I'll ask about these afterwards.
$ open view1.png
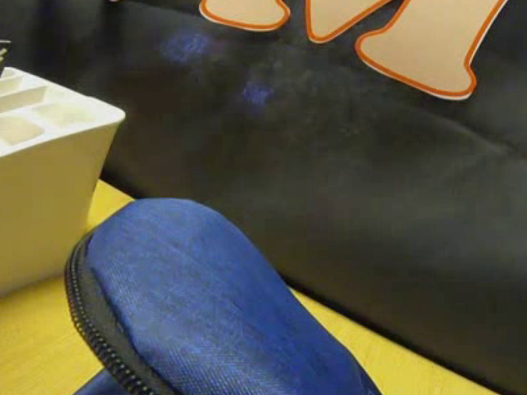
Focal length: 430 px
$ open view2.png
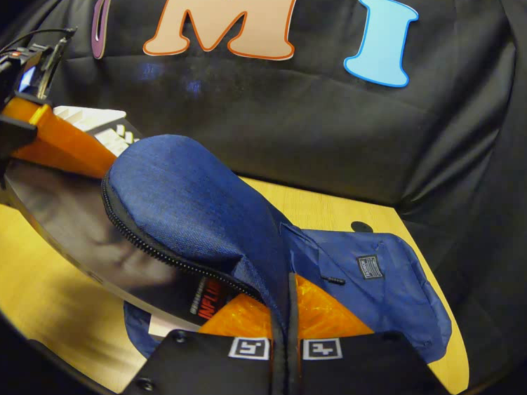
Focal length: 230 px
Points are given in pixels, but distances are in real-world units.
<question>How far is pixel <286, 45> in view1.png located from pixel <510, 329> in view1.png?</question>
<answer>Estimated: 20.2 inches.</answer>
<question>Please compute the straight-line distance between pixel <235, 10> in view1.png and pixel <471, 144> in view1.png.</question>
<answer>My estimate is 14.5 inches.</answer>
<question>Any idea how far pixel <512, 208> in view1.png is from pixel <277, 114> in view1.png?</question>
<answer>Approximately 12.8 inches.</answer>
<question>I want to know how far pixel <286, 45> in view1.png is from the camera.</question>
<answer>It's 20.9 inches away.</answer>
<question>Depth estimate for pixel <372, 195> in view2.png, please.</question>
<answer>Its depth is about 22.2 inches.</answer>
